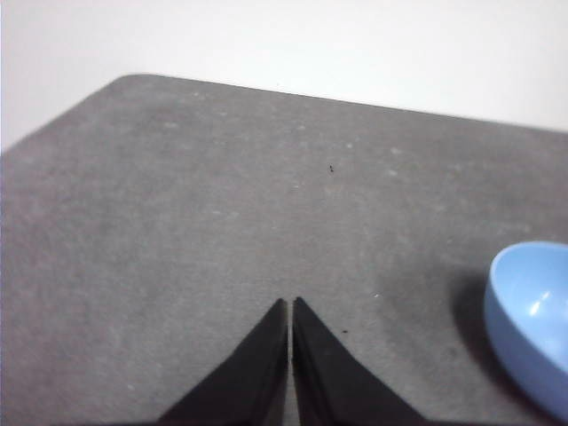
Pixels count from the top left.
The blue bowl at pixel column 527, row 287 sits 0.24 meters from the gripper's fingertips.
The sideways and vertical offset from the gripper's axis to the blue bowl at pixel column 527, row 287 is 0.17 meters to the right and 0.08 meters down.
